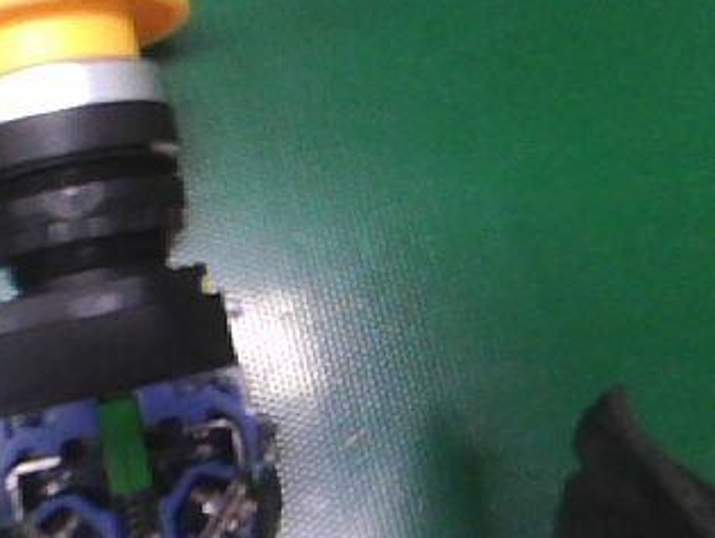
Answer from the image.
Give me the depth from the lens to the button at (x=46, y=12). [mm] ~139mm
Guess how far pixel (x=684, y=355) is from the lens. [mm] ~180mm
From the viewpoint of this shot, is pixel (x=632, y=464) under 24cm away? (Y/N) Y
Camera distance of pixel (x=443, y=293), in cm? ~17.4cm
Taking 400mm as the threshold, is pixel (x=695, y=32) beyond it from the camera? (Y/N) N
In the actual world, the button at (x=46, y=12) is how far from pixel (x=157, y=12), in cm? ~1.8cm
